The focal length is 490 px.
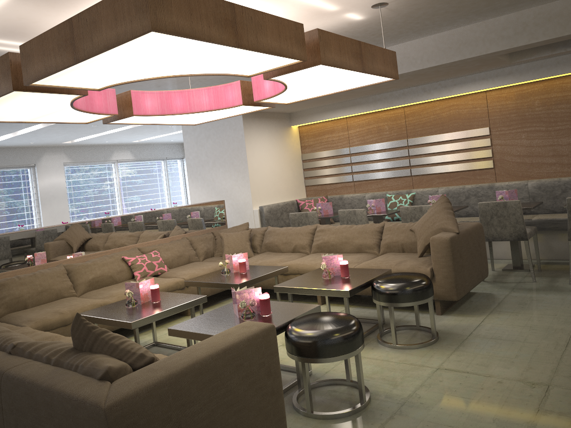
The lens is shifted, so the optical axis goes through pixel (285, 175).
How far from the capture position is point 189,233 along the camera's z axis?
19.2 ft

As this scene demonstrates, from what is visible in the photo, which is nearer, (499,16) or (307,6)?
(307,6)

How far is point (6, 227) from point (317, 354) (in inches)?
396

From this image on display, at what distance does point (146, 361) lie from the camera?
5.81 feet

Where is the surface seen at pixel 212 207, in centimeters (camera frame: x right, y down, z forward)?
(-91, 41, 617)

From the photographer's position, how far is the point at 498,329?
11.2ft

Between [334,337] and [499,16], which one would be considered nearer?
[334,337]

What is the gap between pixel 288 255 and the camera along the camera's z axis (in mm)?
5159

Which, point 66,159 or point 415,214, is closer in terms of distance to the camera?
point 415,214

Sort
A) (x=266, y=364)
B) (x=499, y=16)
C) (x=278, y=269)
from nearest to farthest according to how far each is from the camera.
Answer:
(x=266, y=364) → (x=278, y=269) → (x=499, y=16)

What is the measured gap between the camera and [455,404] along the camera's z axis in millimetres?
2453

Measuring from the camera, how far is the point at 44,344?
201 cm

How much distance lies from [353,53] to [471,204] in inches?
135

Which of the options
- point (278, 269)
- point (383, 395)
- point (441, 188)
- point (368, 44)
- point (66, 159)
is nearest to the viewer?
point (383, 395)

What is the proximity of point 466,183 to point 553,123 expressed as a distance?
121 cm

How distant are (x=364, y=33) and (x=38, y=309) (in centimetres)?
374

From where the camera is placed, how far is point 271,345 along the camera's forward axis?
6.58 feet

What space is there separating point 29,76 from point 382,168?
507 cm

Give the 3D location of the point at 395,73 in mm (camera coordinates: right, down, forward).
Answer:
(872, -807, 3922)

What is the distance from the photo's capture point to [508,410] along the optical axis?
2.34m

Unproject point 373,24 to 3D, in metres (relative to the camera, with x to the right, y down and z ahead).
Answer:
(0.80, -1.37, 4.48)

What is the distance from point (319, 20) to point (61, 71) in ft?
7.53

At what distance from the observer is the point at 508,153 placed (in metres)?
5.92
